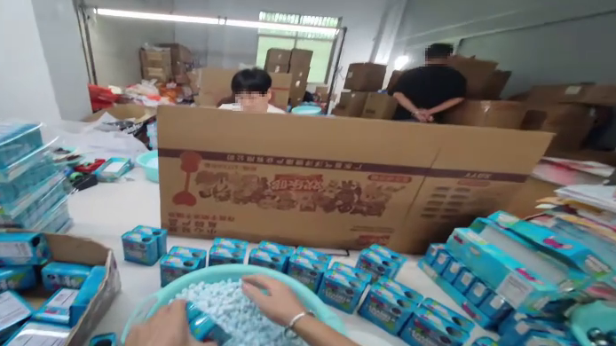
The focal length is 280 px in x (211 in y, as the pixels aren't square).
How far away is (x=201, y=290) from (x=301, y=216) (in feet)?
1.193

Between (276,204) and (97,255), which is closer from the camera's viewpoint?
(97,255)

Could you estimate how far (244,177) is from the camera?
0.702 m

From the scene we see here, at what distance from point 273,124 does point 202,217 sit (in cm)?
40.2

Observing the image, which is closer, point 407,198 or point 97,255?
point 97,255

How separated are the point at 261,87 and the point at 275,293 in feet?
3.529

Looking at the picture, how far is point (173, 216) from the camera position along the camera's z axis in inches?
29.06

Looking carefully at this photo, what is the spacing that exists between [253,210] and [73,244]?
42.3 cm

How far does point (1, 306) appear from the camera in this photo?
16.61 inches

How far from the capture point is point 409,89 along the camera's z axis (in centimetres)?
311.5

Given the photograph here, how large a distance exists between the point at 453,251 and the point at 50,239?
0.937 meters

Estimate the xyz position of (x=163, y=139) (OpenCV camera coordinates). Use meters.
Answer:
(-0.343, -0.106, 0.606)

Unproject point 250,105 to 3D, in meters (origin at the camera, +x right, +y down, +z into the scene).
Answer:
(-0.263, -0.404, 1.226)

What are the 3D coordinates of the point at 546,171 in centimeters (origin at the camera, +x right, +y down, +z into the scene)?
(84.8, -0.8, 122.2)

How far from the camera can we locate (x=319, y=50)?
25.097 feet

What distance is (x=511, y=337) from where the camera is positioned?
0.657 meters

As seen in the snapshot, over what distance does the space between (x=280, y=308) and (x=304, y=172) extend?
40.0cm

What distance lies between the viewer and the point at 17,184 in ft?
1.596

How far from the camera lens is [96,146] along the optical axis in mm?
1292

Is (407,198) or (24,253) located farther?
(407,198)

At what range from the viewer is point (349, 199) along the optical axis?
2.588ft
